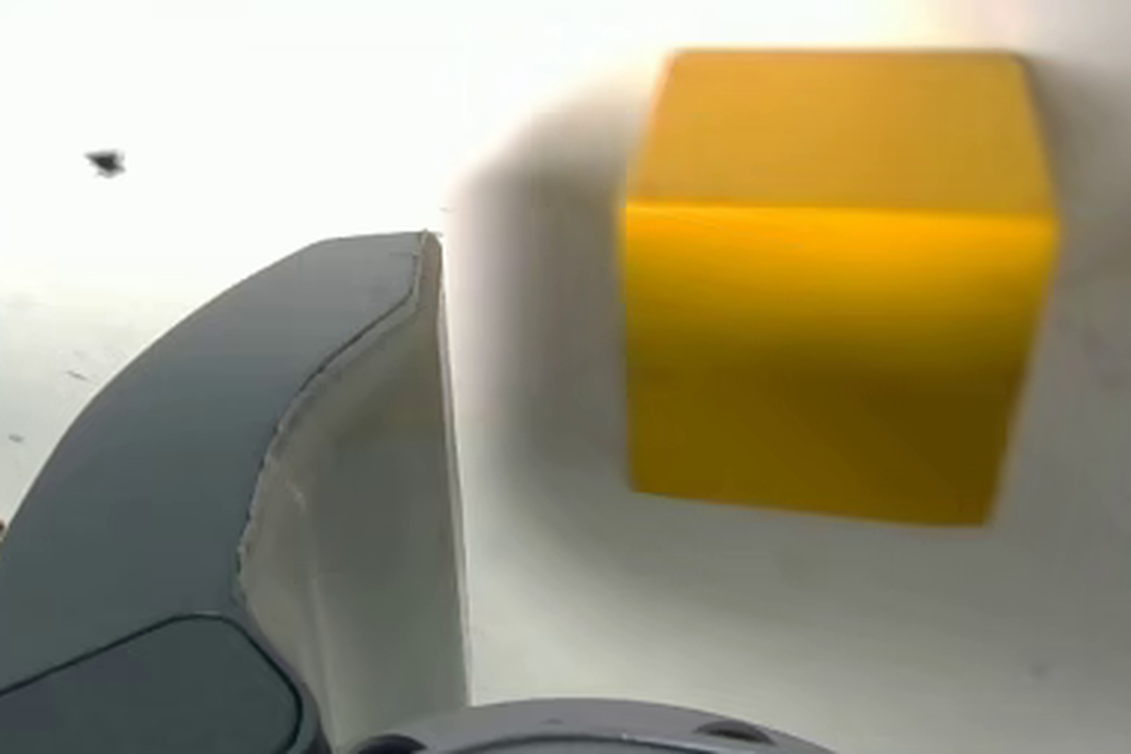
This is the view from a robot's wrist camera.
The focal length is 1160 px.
Q: How wide does the yellow cube measure? Round it.
A: 0.04 m
